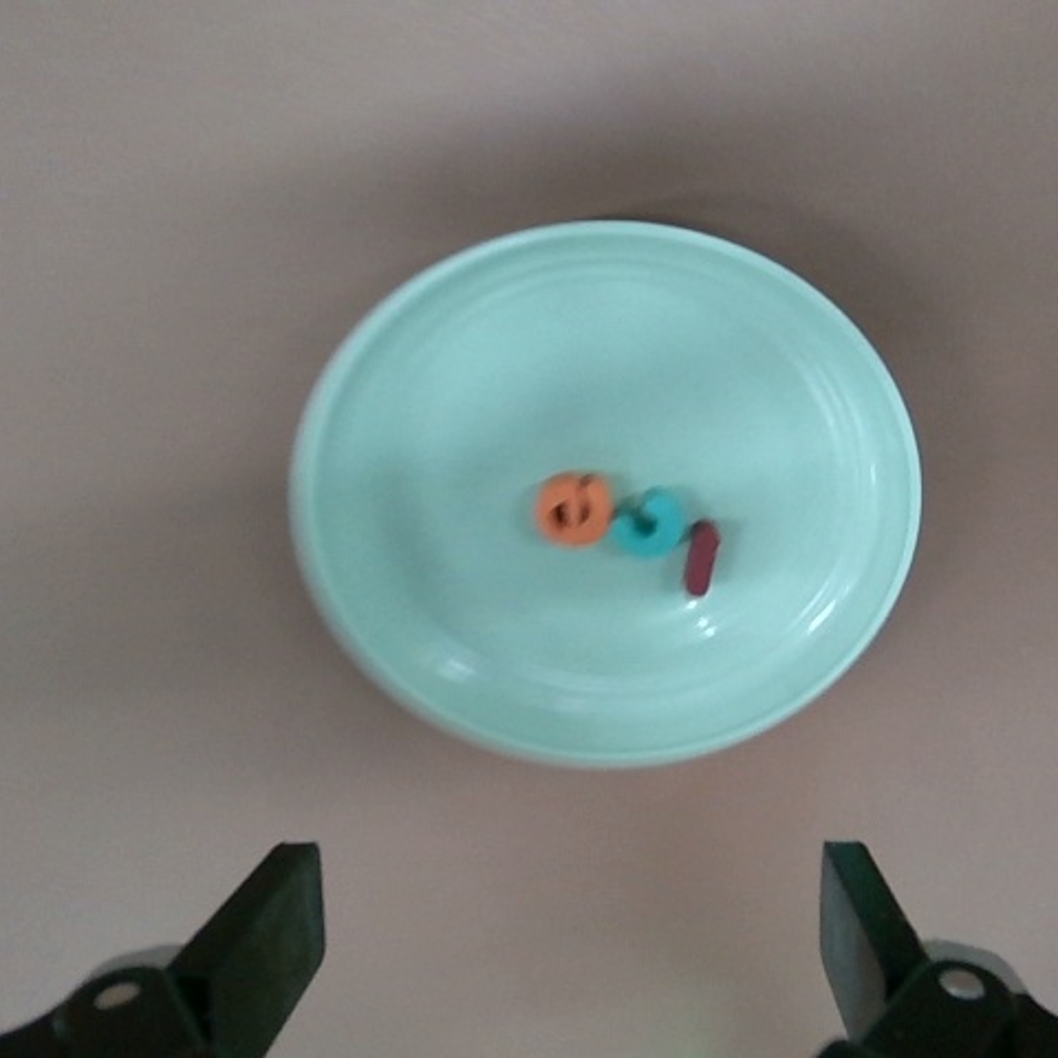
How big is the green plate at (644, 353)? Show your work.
True size ≈ 19.5 cm
Edge pixels: (292, 492), (918, 492)
Size in the image = 918 - 292 = 626 px
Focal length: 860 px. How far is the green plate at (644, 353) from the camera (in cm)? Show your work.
Depth = focal length * true size / size in the image = 860 * 19.5 / 626 = 26.8 cm
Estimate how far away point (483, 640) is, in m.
0.314
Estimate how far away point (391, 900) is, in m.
0.398
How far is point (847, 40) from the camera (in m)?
0.228
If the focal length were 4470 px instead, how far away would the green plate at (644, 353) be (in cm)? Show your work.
Depth = focal length * true size / size in the image = 4470 * 19.5 / 626 = 139.2 cm
